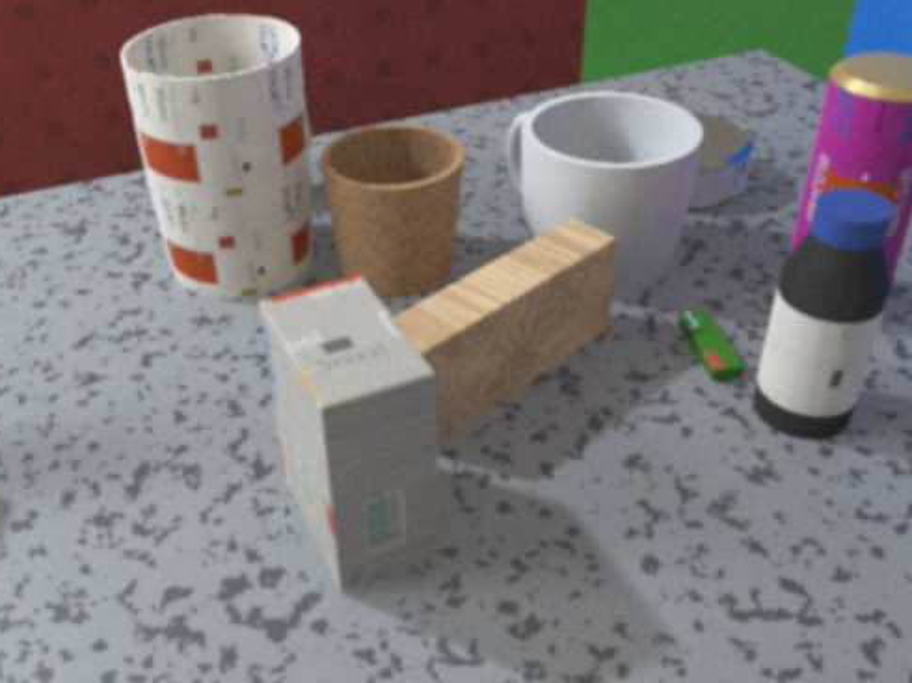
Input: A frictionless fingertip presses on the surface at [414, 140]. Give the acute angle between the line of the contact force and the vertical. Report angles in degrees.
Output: 85
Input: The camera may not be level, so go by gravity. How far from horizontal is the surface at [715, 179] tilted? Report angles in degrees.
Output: 89
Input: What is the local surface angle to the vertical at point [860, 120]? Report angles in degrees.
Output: 0
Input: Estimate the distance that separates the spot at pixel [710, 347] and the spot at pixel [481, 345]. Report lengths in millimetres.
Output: 130
